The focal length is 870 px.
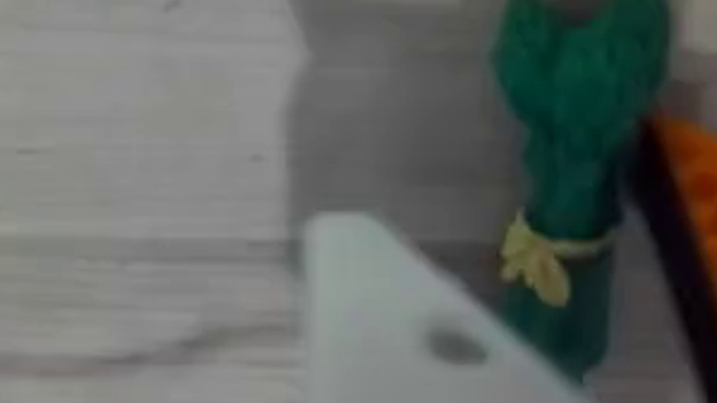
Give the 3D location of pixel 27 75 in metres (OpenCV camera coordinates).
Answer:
(-0.064, -0.024, 0.168)

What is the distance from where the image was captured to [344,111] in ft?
0.564

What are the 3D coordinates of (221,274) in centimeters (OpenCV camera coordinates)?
(-3.0, 1.6, 19.3)

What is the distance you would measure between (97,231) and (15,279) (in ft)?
0.075

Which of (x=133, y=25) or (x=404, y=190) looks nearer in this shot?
(x=133, y=25)

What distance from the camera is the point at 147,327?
0.200m

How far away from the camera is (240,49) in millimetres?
165

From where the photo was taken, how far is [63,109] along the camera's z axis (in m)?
0.172

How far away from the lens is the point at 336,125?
17.4 cm

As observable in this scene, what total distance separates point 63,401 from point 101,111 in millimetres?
79

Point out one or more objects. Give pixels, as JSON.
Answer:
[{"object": "green vegetable", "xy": [576, 157]}]

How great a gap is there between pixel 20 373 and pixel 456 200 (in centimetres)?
10.9

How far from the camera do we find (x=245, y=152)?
0.177m

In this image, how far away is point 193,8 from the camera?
161 mm

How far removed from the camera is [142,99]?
171 mm

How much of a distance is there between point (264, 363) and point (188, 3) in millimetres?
88

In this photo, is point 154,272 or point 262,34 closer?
point 262,34

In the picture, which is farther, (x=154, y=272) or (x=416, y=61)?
(x=154, y=272)
